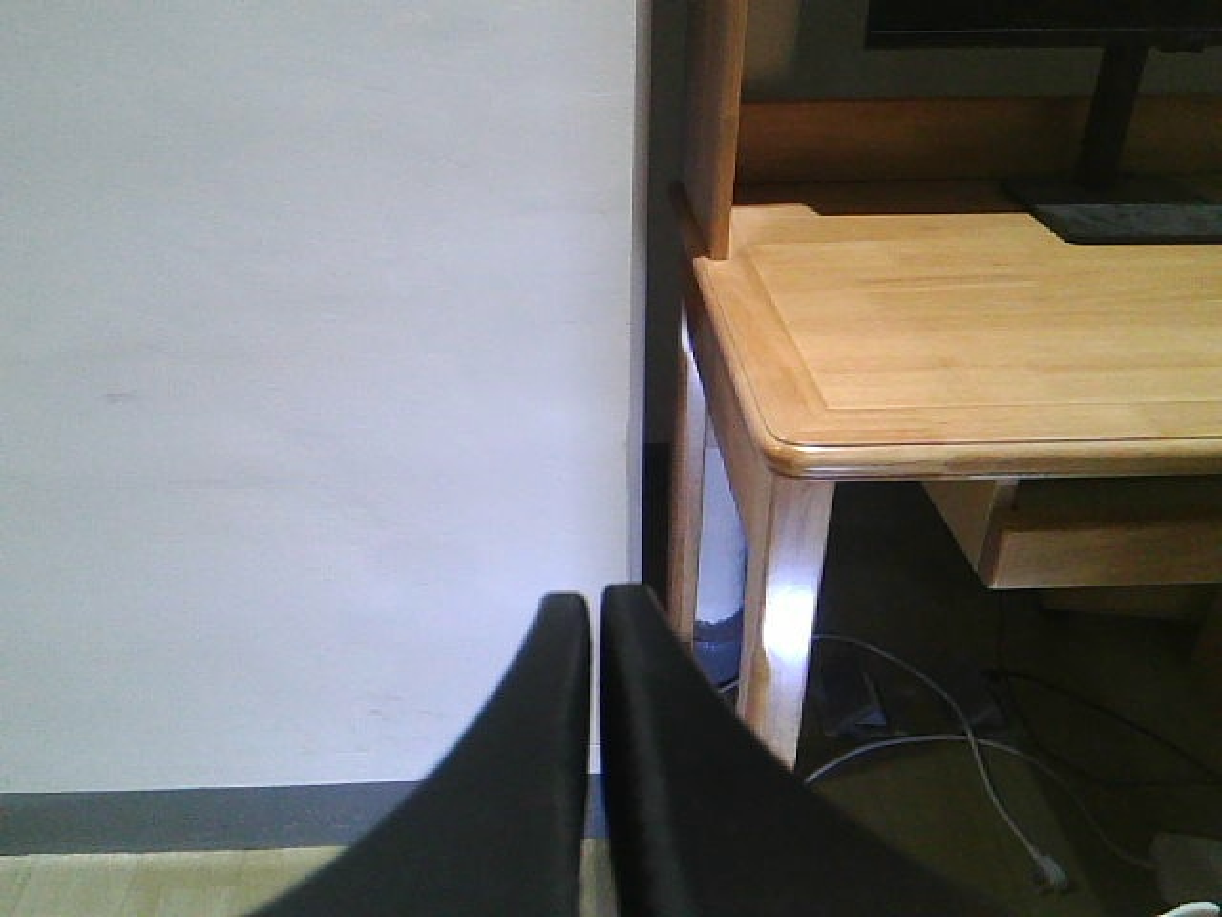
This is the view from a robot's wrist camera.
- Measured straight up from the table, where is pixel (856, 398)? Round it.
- 0 cm
